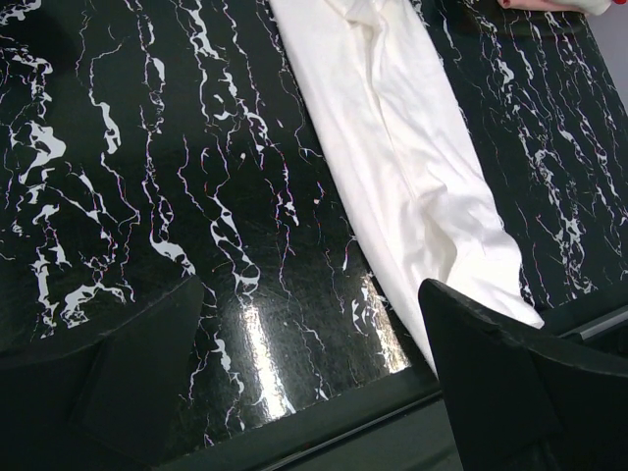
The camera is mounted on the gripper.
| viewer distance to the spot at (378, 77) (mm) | 479 |
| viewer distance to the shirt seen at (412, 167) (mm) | 464 |
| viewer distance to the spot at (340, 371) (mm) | 378 |
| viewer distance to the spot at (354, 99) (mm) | 458 |
